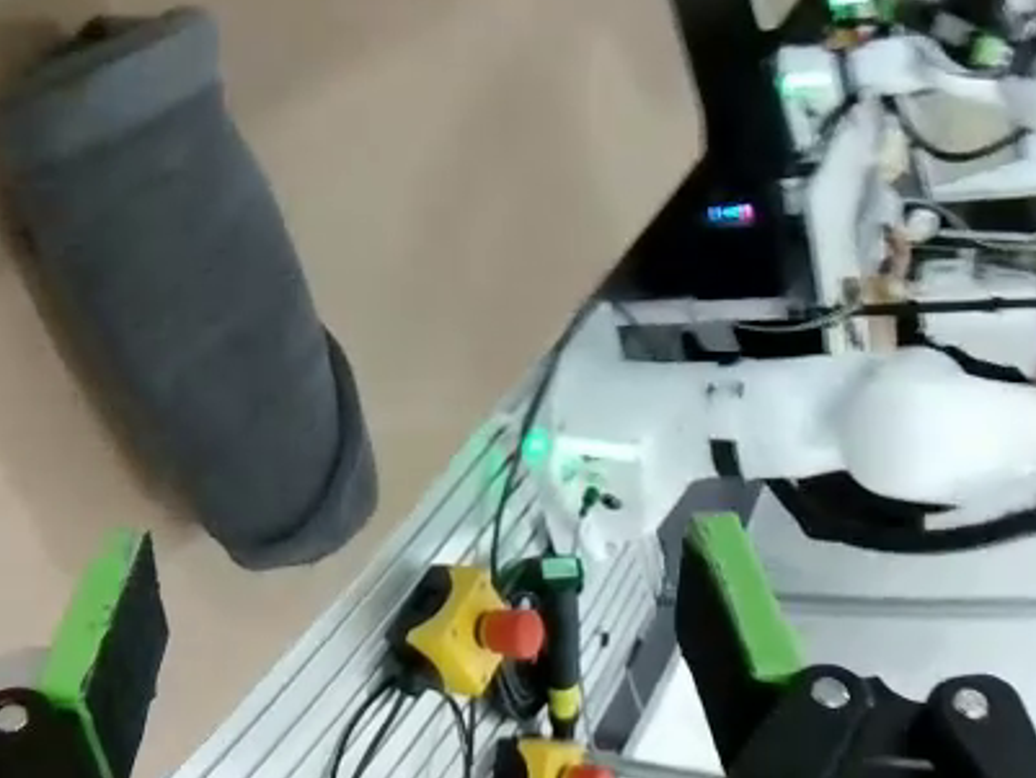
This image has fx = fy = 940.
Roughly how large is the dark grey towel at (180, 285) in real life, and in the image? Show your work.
Real span ≈ 20.1 cm
Edges: (83, 38), (290, 565)
Apparent span = √((290 − 83)² + (565 − 38)²) = 566 px
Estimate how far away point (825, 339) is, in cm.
182.9
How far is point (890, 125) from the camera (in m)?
2.41
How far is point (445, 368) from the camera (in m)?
0.53
